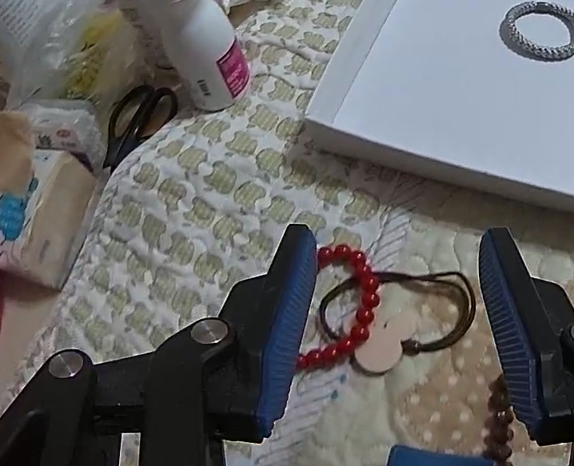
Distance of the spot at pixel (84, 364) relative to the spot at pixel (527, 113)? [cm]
~28.2 cm
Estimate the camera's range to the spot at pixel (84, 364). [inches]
I'd estimate 3.3 in.
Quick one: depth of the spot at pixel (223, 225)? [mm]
The spot at pixel (223, 225) sits about 304 mm away.
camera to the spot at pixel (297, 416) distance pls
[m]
Roughly 0.249 m from the viewpoint.
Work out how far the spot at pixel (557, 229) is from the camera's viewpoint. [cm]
24.3 cm, roughly.
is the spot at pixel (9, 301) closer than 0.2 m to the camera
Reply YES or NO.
NO
